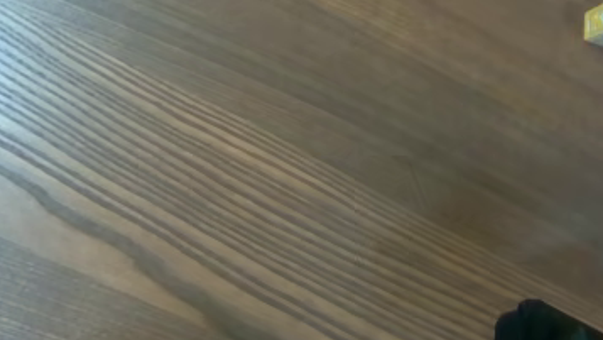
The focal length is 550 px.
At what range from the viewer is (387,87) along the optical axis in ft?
1.518

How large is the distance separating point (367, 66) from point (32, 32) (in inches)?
10.42

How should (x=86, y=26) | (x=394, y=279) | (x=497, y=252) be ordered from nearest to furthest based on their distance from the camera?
(x=86, y=26) < (x=394, y=279) < (x=497, y=252)

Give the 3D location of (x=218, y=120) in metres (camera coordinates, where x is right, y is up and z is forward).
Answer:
(-0.064, 0.038, 0.416)

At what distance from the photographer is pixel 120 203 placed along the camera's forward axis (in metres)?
0.387

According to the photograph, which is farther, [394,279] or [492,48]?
[492,48]

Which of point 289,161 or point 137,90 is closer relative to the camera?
point 137,90

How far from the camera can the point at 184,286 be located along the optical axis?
1.292 ft

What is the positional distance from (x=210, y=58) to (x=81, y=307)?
20.5 centimetres

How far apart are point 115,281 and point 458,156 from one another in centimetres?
29.1

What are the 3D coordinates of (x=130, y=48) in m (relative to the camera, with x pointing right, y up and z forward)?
(-0.130, 0.093, 0.404)

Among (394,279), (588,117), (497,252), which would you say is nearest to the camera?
(394,279)

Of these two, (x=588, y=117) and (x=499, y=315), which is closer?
(x=499, y=315)

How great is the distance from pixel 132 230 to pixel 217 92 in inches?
4.81

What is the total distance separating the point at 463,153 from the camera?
1.558ft

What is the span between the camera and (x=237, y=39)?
0.430m

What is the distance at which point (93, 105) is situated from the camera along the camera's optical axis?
39.0cm

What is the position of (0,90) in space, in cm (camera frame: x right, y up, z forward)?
(-21.6, 5.7, 37.2)

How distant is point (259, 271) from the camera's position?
0.411 metres

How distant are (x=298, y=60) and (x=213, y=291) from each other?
0.630 feet

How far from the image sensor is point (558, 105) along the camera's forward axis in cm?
50.9

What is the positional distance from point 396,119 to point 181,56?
182 millimetres

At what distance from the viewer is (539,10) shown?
51.9cm
